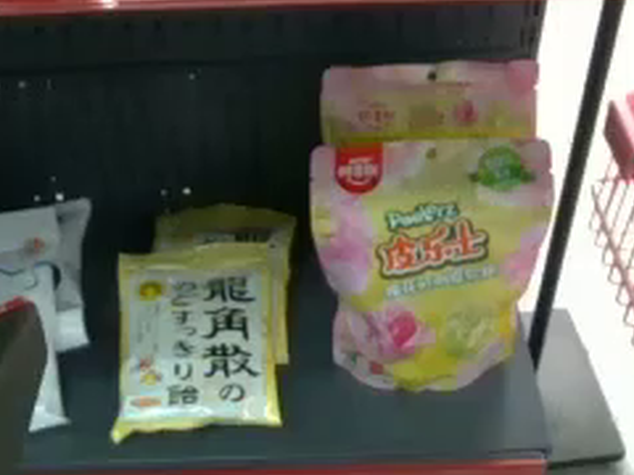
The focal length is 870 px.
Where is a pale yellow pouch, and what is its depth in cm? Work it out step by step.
Position in the image: (199, 381)
Endpoints: (122, 345), (270, 337)
Size in the image = sqrt((270 - 122)**2 + (345 - 337)**2) = 148 px
Physical size ~ 11.9 cm
Depth = focal length * physical size / size in the image = 870 * 11.9 / 148 = 70.0 cm
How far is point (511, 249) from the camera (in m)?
0.616
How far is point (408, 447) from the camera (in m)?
0.665
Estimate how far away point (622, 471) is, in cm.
127.0
